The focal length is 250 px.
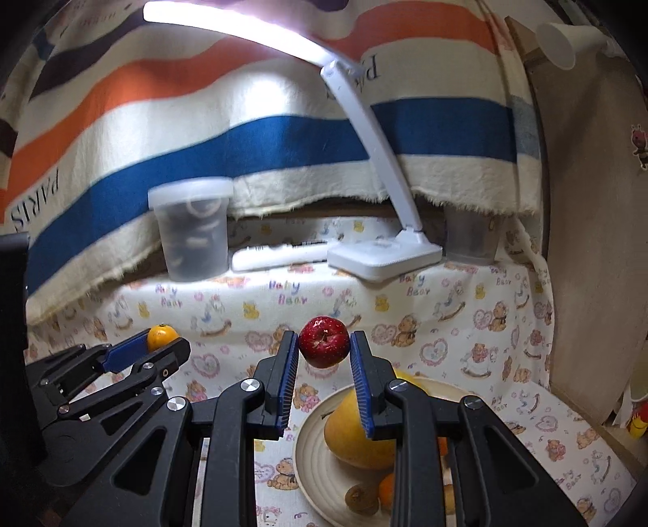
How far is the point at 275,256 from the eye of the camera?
285 millimetres

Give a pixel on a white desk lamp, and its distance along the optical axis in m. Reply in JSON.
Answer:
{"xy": [383, 255], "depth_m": 0.247}

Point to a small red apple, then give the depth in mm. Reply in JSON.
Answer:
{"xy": [324, 341], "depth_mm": 115}

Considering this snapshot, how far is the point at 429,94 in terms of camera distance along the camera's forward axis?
18.6cm

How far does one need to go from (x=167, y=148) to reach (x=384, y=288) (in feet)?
1.045

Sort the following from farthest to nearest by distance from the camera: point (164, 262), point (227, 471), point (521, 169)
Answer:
point (164, 262)
point (521, 169)
point (227, 471)

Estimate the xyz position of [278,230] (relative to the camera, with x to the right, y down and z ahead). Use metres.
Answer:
(-0.064, -0.060, 0.344)

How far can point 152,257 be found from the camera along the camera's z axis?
0.277 meters

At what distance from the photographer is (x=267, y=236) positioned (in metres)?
0.343

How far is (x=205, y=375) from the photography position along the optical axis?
248 mm

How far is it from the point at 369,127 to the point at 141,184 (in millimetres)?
263

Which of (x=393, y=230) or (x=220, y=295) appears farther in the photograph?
(x=393, y=230)

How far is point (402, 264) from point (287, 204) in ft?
0.462

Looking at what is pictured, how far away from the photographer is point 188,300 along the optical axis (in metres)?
0.232

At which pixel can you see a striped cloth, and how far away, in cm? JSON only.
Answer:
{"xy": [242, 154], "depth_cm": 24.8}

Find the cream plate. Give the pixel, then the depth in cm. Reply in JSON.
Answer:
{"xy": [314, 453], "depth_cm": 18.1}

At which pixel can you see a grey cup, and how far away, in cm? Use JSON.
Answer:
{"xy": [472, 239], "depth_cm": 27.5}

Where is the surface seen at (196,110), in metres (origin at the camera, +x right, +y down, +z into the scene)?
(-0.170, -0.215, 0.246)

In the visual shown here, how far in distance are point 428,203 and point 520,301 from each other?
7.57 inches

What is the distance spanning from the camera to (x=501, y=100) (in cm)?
15.8

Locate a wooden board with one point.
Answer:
[587,251]

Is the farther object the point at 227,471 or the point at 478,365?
the point at 478,365

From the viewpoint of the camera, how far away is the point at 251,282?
24.1 centimetres
